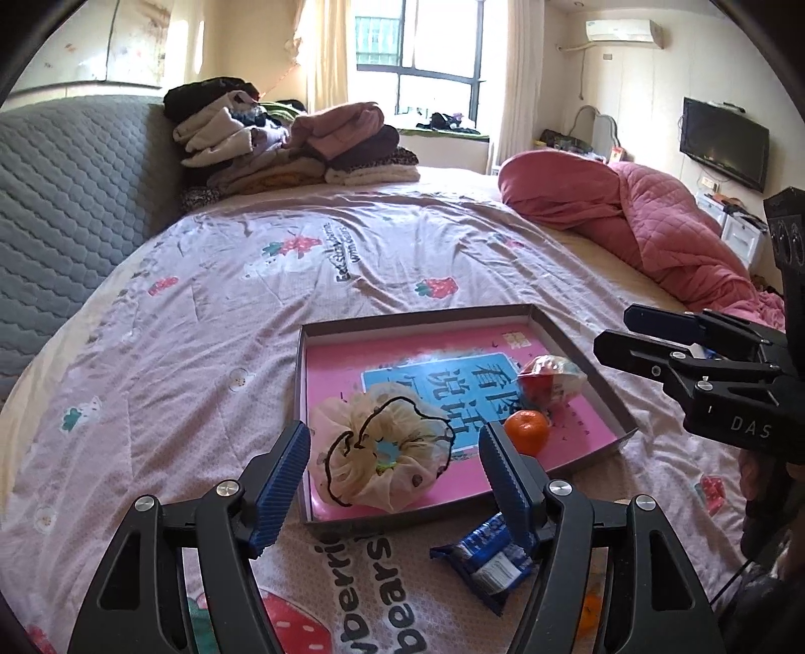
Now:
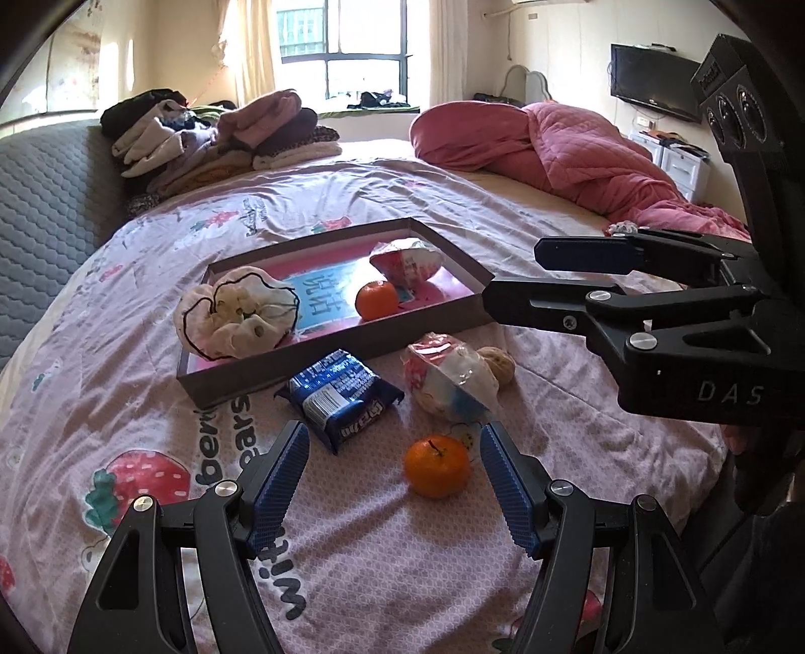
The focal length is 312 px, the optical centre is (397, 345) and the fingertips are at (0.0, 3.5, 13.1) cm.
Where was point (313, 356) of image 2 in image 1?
[473, 510]
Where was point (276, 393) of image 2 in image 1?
[432, 549]
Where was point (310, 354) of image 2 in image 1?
[468, 506]
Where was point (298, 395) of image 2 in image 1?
[470, 564]
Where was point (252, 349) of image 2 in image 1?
[405, 500]
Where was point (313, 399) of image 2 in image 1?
[486, 570]
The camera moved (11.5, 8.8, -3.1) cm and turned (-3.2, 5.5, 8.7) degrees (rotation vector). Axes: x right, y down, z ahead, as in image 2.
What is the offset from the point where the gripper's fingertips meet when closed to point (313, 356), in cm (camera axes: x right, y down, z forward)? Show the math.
Match in image 1: (473, 510)
Lens distortion: too large to triangulate
Estimated depth: about 23.9 cm
Right of the camera: about -6.7 cm
Down from the camera: about 0.9 cm
From the fingertips = (right, down, depth) - fingertips = (-6.7, 0.9, 23.9) - (0.0, 3.5, 13.1) = (-6.7, -2.6, 10.8) cm
Between the fingers? no
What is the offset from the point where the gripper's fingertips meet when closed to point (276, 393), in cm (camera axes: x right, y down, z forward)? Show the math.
Match in image 1: (432, 549)
Lens distortion: too large to triangulate
Estimated depth: about 21.4 cm
Right of the camera: about -8.9 cm
Down from the camera: about 3.5 cm
From the fingertips = (right, down, depth) - fingertips = (-8.9, 3.5, 21.4) - (0.0, 3.5, 13.1) = (-8.9, 0.0, 8.3) cm
Between the fingers? no
